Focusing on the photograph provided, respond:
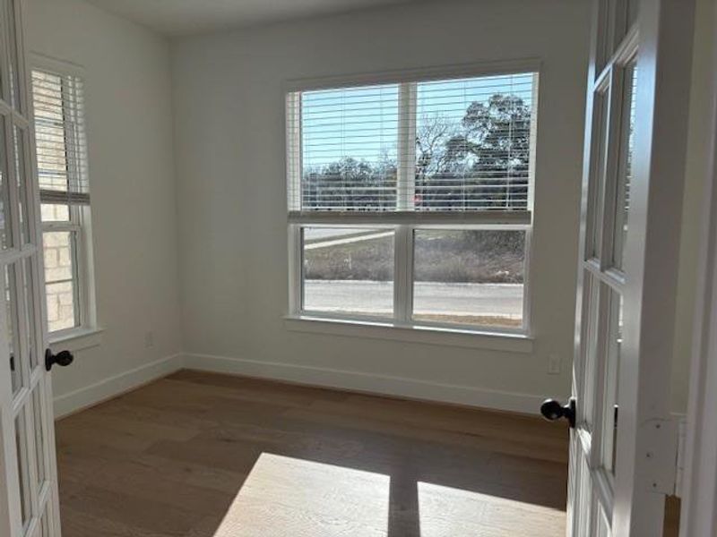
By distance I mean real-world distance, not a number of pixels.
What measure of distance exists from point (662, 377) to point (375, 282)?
10.2 feet

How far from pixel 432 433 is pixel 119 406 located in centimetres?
211

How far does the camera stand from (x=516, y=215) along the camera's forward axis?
129 inches

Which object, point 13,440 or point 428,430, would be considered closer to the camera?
point 13,440

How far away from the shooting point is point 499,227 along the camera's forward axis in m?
3.37

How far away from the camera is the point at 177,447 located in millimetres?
2891

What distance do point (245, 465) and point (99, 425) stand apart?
113 cm

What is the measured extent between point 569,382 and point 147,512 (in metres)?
2.51

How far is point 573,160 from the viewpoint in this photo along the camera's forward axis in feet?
10.2

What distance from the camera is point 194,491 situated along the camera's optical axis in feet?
7.97

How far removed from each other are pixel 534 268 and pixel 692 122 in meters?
2.14

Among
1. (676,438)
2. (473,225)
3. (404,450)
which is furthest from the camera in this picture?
(473,225)

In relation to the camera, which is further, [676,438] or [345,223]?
[345,223]

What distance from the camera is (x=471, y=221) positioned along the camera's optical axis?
3.38 meters

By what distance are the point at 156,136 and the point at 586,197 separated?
3.60 meters

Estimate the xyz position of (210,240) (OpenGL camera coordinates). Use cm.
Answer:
(-120, 23, -414)

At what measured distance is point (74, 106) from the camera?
3.33 metres

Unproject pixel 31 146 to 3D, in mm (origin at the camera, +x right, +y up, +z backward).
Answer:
(-941, 352, -1479)

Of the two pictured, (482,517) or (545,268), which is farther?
(545,268)

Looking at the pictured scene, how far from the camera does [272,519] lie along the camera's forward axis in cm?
222

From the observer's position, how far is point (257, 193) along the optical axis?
3934 millimetres

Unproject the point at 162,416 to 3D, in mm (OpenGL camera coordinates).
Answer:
(-1266, -959, -3320)

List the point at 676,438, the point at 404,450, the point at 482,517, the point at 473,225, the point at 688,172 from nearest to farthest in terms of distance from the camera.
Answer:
the point at 676,438, the point at 688,172, the point at 482,517, the point at 404,450, the point at 473,225
